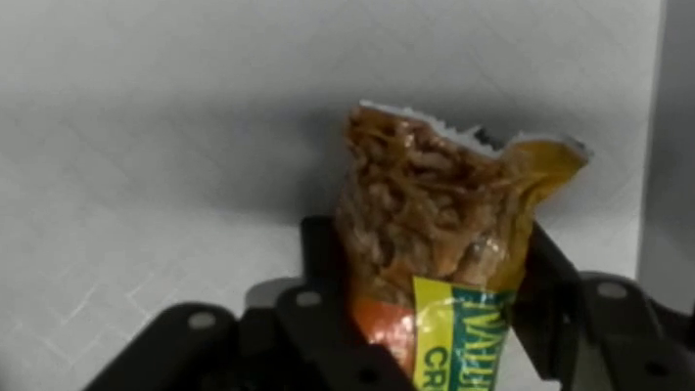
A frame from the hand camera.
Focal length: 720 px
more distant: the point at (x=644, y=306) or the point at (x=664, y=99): The point at (x=664, y=99)
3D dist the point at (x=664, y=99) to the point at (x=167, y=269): 121 mm
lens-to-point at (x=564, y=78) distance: 164 mm
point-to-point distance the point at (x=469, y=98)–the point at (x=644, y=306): 59 mm
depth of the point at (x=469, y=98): 165 mm
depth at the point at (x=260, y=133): 164 mm
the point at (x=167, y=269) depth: 173 mm
